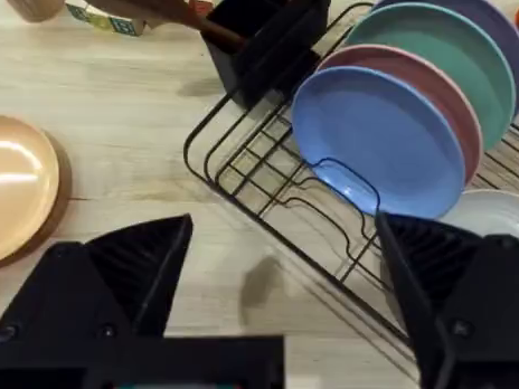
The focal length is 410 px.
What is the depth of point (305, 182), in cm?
46.6
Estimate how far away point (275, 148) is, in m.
0.474
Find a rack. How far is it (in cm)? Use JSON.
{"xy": [242, 157], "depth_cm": 47.6}
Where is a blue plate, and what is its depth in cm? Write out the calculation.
Pixel: (368, 123)
Edges: (303, 85), (455, 200)
Span in pixels = sqrt((455 - 303)^2 + (200 - 85)^2) = 191 px
Physical span ≈ 17.2 cm
Distance from the camera = focal length * physical span / span in pixels = 410 * 17.2 / 191 = 36.9 cm
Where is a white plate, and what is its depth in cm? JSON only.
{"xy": [490, 211], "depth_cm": 42.9}
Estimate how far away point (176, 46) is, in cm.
52.5
